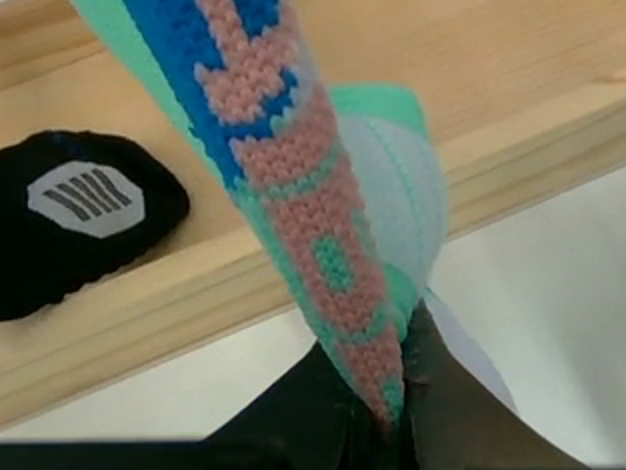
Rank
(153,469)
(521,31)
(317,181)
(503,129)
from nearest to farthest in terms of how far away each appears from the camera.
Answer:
(153,469) < (317,181) < (503,129) < (521,31)

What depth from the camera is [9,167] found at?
362 mm

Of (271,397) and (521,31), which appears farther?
(521,31)

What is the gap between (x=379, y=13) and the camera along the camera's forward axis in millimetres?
457

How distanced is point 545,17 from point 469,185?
14.7 centimetres

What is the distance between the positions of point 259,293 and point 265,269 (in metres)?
0.016

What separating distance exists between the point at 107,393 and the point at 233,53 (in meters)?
0.319

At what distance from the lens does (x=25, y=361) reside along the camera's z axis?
1.099 ft

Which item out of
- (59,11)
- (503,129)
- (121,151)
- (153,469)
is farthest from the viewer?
(59,11)

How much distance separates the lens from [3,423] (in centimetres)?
36.3

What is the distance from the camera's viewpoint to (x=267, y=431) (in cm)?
8.4

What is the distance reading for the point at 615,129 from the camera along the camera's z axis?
341mm

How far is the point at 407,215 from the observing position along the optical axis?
0.131 m

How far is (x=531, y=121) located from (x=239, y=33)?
281 mm

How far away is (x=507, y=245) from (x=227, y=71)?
304mm

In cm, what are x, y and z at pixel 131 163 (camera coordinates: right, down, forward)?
(-8.8, -3.5, 38.9)

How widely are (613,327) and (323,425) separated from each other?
0.273 meters

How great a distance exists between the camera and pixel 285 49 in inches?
2.90

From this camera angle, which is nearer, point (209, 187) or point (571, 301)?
point (571, 301)

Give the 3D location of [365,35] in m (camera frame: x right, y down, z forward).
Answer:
(0.031, -0.116, 0.450)

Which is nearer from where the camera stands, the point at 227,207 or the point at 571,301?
the point at 571,301

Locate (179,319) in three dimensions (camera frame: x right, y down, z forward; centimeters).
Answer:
(-5.7, 3.6, 34.6)

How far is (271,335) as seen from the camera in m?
0.362
